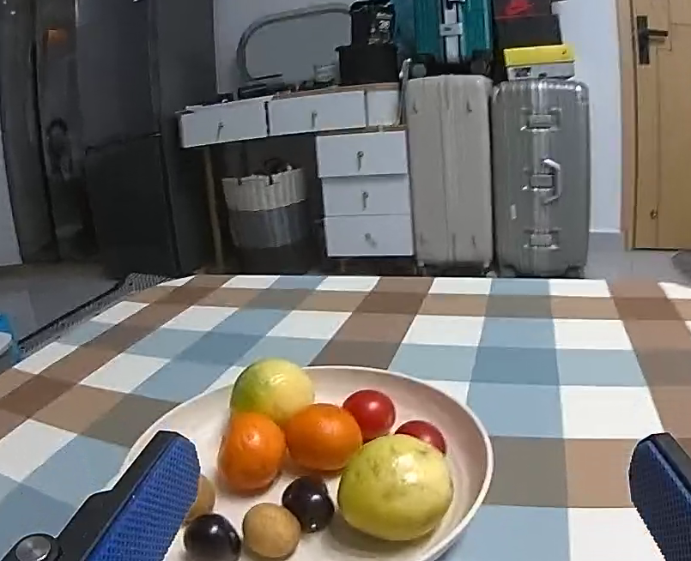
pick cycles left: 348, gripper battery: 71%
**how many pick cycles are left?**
There are 348 pick cycles left.

**What distance is the checked tablecloth located at (605, 385) from the camera at in m? Just the number.**
0.338

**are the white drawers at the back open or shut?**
The white drawers are shut.

**How far is the point at (209, 195) from me, looking through this camera in m? Just the number.**
2.357

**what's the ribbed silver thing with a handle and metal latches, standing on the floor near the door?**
It's a hard-shell suitcase.

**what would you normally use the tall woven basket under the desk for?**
Holding laundry or household items

**I want to know how far the cream plate located at (468, 471) is from the camera. Measure in m. Just the number.**
0.256

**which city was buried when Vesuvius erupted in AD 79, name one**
Pompeii was buried by the eruption of Vesuvius in AD 79.

